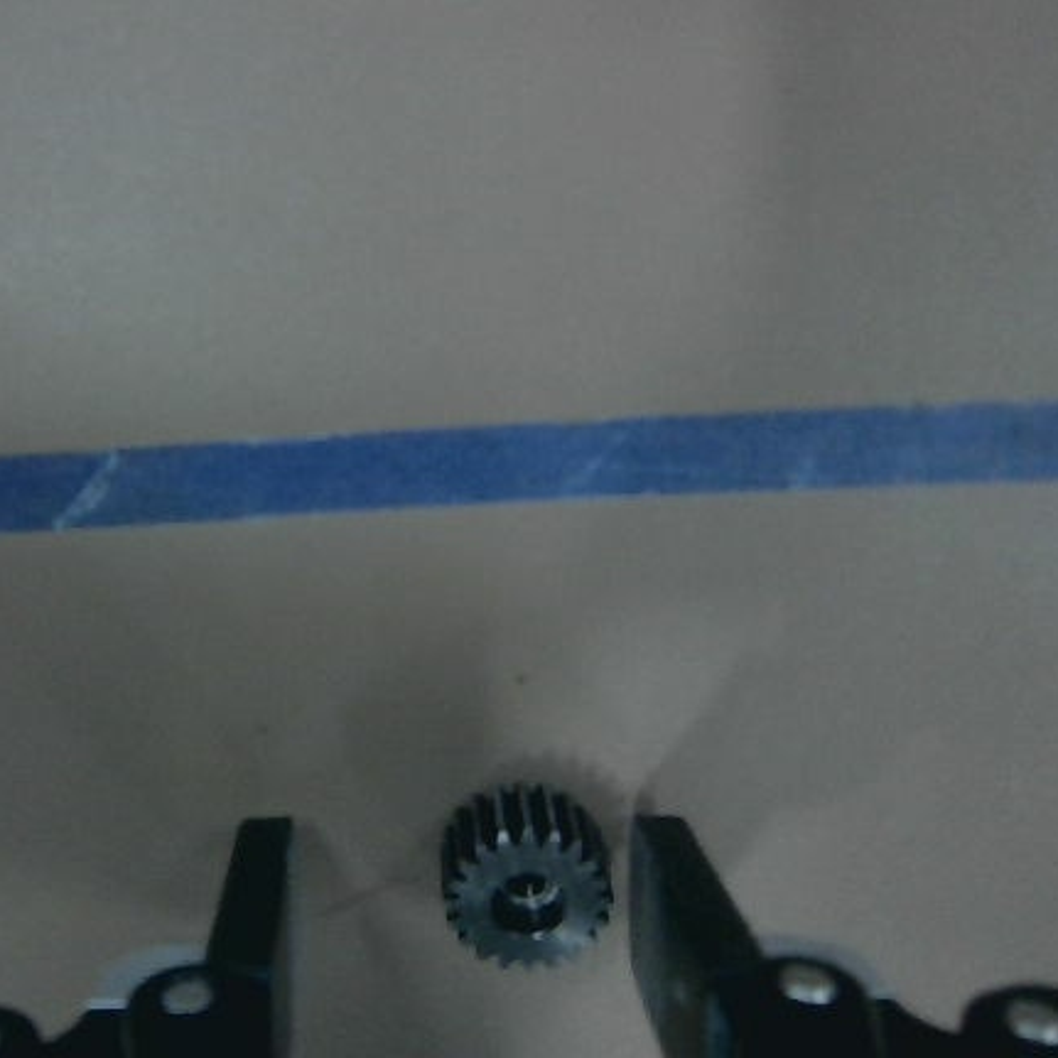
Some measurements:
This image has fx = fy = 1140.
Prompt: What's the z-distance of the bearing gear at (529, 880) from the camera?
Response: 15.2 cm.

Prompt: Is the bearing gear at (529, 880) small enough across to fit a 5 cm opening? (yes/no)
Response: Yes.

